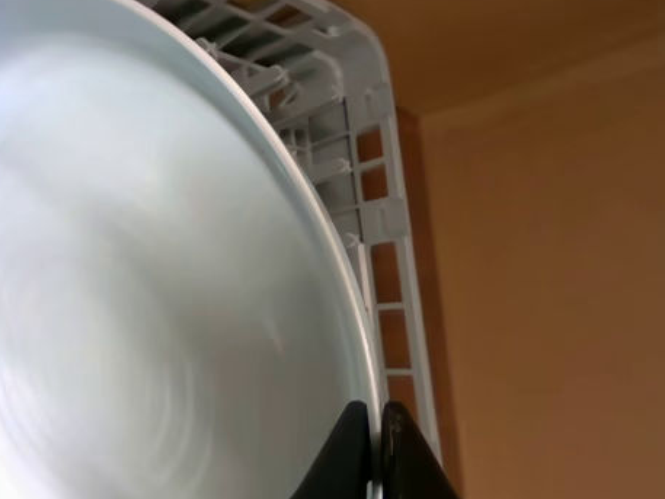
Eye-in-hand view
[INFO] the spot at (397, 178) z distance from camera (cm): 37
[INFO] greater camera distance (the spot at (44, 298), the dishwasher rack at (348, 150)): dishwasher rack at (348, 150)
[INFO] camera range to the spot at (574, 182) (cm): 45
[INFO] range to the spot at (383, 333) (cm): 37
[INFO] the spot at (501, 371) camera range (cm): 48
[INFO] farthest of the spot at (466, 169) and the spot at (623, 326): spot at (466, 169)
